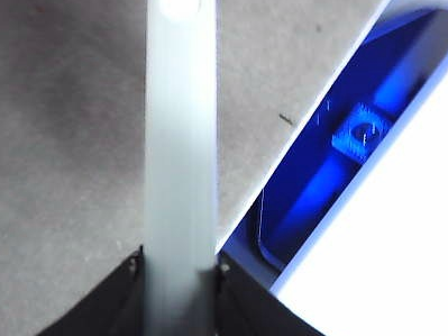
**Question:** From the spot at pixel (437, 122), how far is the brush handle at (179, 122) in meters?
**Answer:** 0.20 metres

**Question:** In this picture, how far from the camera is the spot at pixel (238, 218) in meters?
**Answer:** 0.27 metres

**Question:** Which one is less deep in the scene, the spot at pixel (265, 112) or the brush handle at (179, 122)?
**Answer:** the brush handle at (179, 122)

